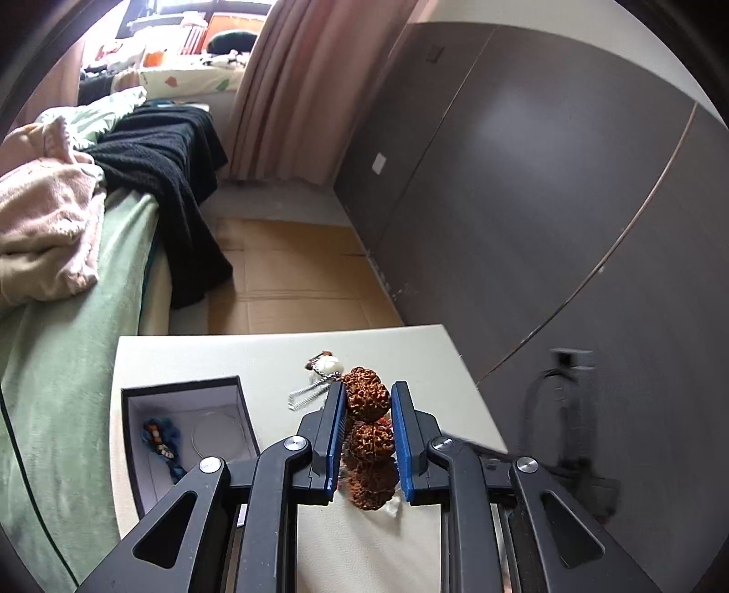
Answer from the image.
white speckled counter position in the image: not in view
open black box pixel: (182, 429)
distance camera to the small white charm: 29.9cm
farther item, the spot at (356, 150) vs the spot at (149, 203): the spot at (356, 150)
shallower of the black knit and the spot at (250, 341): the spot at (250, 341)
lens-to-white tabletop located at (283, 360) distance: 28.7cm
